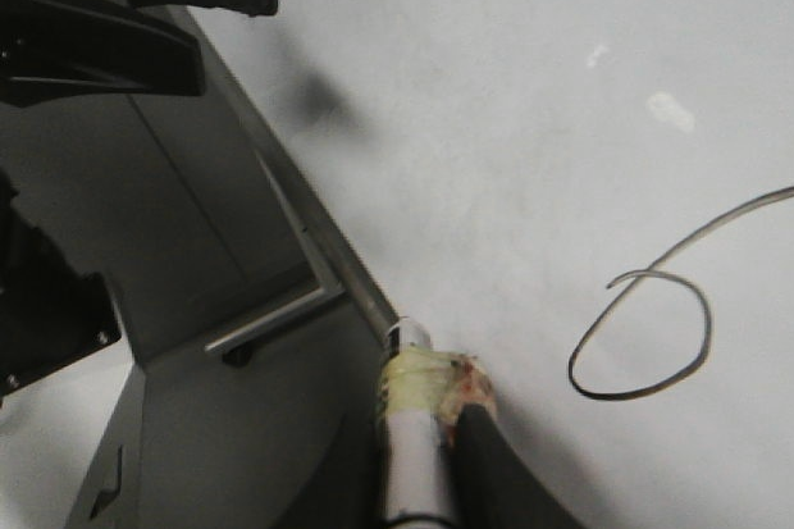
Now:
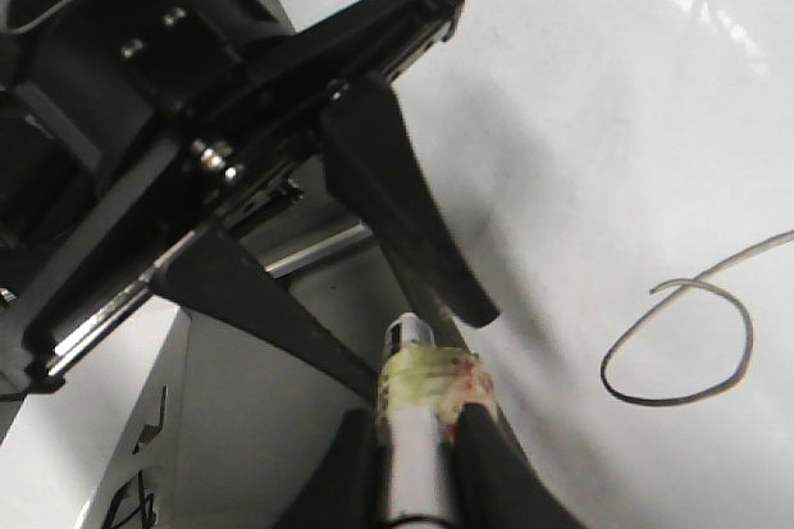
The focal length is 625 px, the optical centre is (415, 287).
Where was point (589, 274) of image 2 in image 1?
[547, 277]
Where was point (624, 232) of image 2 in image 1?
[577, 232]
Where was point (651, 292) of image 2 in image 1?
[608, 287]
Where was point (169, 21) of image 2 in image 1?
moved
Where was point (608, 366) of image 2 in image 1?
[575, 366]
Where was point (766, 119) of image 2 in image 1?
[699, 109]
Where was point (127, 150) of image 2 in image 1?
moved
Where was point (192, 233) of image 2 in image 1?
moved
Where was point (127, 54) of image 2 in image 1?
moved
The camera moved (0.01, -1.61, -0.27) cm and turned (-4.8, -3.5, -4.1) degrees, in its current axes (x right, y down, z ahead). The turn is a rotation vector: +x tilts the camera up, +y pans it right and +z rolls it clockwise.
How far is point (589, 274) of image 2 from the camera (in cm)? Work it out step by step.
Same point in image 1: (547, 277)
Lens distortion: small
With the camera's turn undone = (547, 277) rotated by (4.8, 3.5, 4.1) degrees = (590, 235)
Shift in y = 235 - 274 = -39 px
Pixels from centre = 235 - 287 = -52 px
Depth = (focal length * move down - pixels from centre * move ahead) / shift = (625 * (-1.61) - (-52) * (-0.27)) / (-39) = (-1006.25 - 14.04) / (-39) = -1020.29 / (-39) = 26.2 cm
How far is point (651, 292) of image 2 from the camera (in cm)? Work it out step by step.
Same point in image 1: (608, 287)
Lens distortion: small
With the camera's turn undone = (608, 287) rotated by (4.8, 3.5, 4.1) degrees = (653, 250)
Shift in y = 250 - 292 = -42 px
Pixels from centre = 250 - 287 = -37 px
Depth = (focal length * move down - pixels from centre * move ahead) / shift = (625 * (-1.61) - (-37) * (-0.27)) / (-42) = (-1006.25 - 9.99) / (-42) = -1016.24 / (-42) = 24.2 cm
